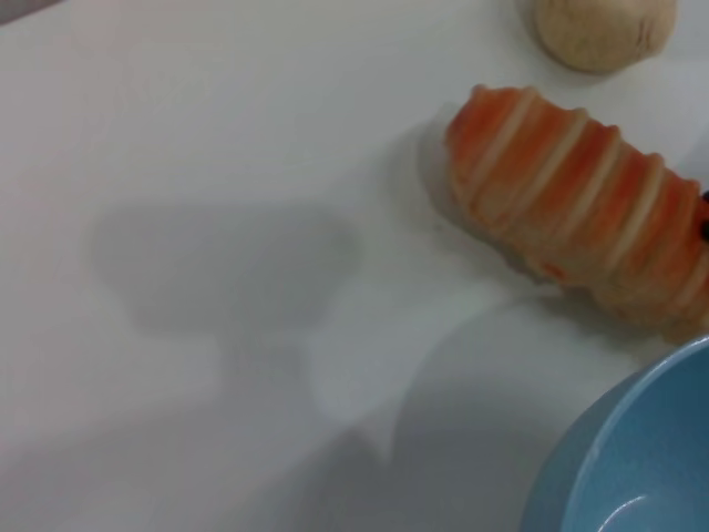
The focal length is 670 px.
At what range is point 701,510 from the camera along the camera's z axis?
8.65 inches

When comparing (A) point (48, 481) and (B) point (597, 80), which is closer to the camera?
(A) point (48, 481)

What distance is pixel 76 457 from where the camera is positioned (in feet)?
0.787

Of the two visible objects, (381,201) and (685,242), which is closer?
(685,242)

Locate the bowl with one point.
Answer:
[632, 467]

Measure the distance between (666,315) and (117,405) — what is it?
8.01 inches

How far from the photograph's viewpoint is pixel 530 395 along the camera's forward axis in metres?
0.267

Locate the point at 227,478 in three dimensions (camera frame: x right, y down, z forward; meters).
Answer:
(-0.043, 0.075, 0.243)

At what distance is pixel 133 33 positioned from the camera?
305mm

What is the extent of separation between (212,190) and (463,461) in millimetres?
148

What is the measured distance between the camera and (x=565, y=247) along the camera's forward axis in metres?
0.247

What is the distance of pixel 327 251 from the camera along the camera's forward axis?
0.279 meters

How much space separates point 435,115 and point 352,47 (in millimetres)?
51

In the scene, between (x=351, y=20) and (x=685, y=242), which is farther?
(x=351, y=20)

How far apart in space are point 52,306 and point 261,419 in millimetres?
90

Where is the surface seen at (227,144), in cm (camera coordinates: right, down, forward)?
(-5.1, -5.3, 29.1)

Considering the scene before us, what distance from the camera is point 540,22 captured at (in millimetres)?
314

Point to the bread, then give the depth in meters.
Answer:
(576, 212), 0.238 meters

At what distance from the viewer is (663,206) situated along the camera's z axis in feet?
0.795
